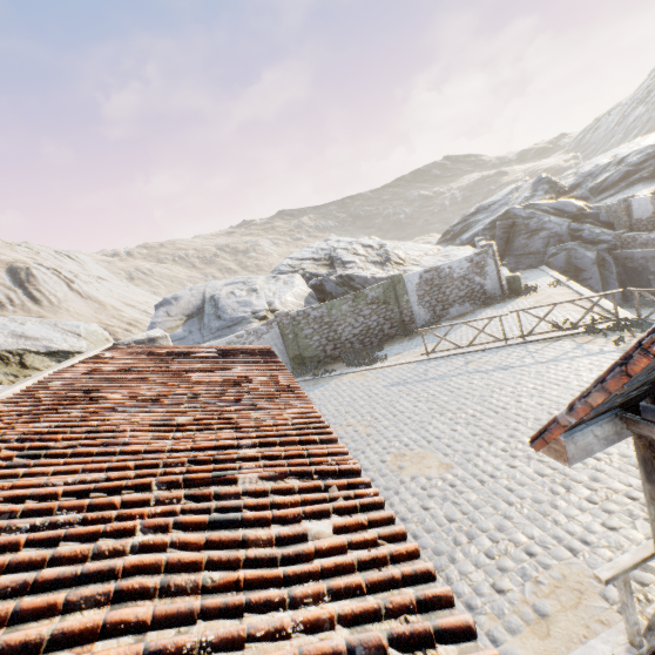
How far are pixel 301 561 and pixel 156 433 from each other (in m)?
2.42

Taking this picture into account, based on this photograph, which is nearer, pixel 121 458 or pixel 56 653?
pixel 56 653

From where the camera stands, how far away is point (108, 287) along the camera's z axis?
4563 cm

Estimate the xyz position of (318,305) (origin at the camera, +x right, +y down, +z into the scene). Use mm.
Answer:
(-462, -1114, 18793)

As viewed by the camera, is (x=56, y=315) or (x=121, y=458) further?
(x=56, y=315)

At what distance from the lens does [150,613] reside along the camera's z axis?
1.89m

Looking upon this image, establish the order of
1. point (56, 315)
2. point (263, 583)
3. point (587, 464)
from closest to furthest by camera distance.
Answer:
point (263, 583) → point (587, 464) → point (56, 315)

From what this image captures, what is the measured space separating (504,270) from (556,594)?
890 inches

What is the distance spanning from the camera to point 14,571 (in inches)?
84.8

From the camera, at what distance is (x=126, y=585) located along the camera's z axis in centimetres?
204

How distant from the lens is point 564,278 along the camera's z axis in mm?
21155

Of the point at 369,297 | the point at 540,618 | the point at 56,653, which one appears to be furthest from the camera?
the point at 369,297

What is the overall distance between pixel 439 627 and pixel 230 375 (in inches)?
221

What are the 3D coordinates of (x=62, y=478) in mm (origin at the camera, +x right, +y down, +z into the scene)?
(-2185, 1239, 3097)

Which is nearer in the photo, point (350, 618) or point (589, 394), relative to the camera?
point (350, 618)

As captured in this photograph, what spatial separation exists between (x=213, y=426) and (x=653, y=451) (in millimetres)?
4227

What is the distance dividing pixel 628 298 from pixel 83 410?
29473 millimetres

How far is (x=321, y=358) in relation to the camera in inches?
751

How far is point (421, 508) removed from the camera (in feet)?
24.0

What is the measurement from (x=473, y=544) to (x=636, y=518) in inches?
94.4

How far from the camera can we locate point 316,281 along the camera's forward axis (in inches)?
946

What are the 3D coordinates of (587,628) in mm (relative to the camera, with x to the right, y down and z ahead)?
(3061, 3544, 4646)

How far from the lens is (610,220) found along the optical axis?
26.6m
